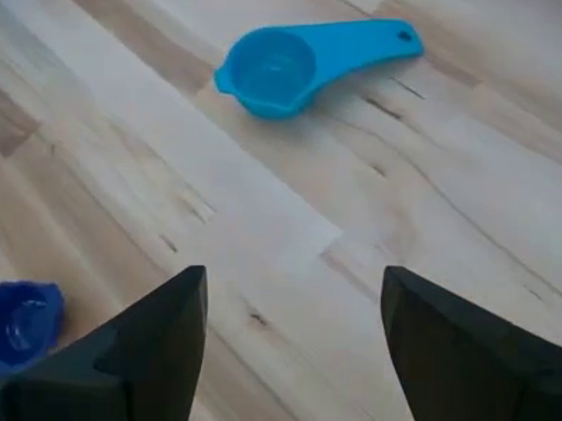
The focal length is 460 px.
Pixel <361, 128> has a depth from the camera of 30 cm.
In the depth comparison of pixel <80, 254> and pixel <266, 385>, the closer one is pixel <266, 385>.
Of pixel <461, 366> and pixel <413, 122>, the shallower in depth is pixel <461, 366>.
In camera coordinates, pixel <65, 119> has a depth of 35 cm.
In this image, the depth of pixel <321, 84> is roughly 29 cm.
The real-world distance between pixel <361, 128> and pixel <80, 254> is approximately 21 cm.
